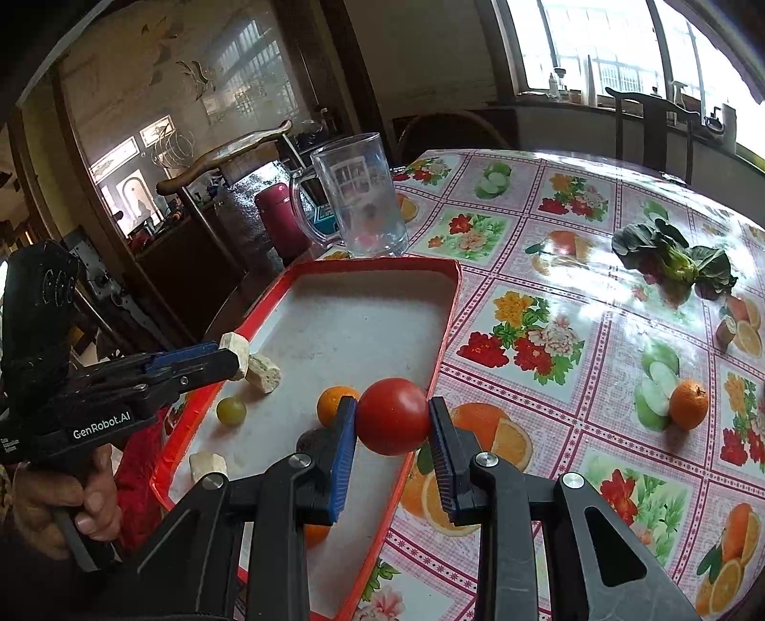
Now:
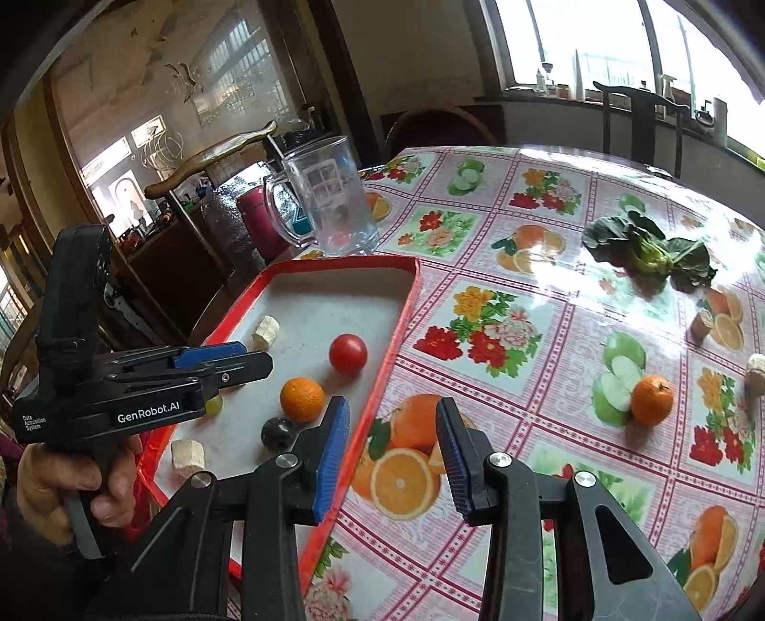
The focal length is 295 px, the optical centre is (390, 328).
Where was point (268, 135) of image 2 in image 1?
[283, 134]
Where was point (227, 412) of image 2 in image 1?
[251, 423]
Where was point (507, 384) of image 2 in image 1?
[556, 392]
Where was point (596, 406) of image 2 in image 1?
[639, 411]
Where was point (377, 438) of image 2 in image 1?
[426, 450]
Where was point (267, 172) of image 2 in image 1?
[282, 171]
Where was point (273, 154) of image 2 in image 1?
[287, 153]
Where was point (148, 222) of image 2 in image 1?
[157, 222]
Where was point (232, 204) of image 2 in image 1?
[247, 203]
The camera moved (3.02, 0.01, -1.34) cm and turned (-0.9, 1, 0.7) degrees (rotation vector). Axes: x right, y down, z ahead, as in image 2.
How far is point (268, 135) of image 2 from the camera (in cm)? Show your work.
Same point in image 1: (283, 134)
Lens distortion: too large to triangulate
Estimated depth: about 69.8 cm
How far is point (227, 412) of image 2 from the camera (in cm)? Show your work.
Same point in image 1: (251, 423)
Lens distortion: too large to triangulate
Estimated depth: about 24.1 cm
